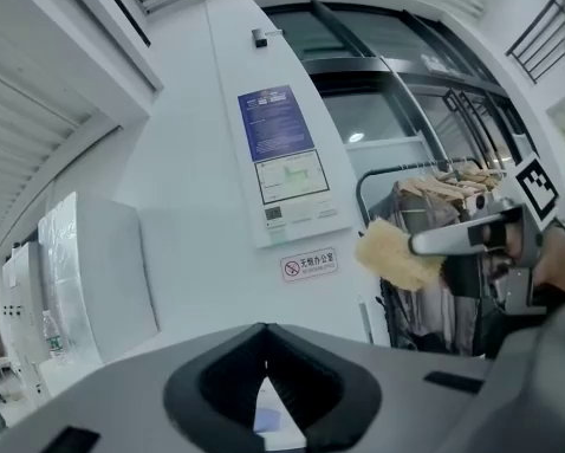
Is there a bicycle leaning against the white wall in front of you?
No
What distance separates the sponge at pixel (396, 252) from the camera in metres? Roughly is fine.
about 0.19 m
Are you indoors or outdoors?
Indoors
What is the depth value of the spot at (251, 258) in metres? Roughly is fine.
about 0.77 m
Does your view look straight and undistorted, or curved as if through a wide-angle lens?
Curved, like a wide-angle lens
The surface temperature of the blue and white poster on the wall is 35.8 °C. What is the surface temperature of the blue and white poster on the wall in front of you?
The poster's surface temperature is 35.8 °C.
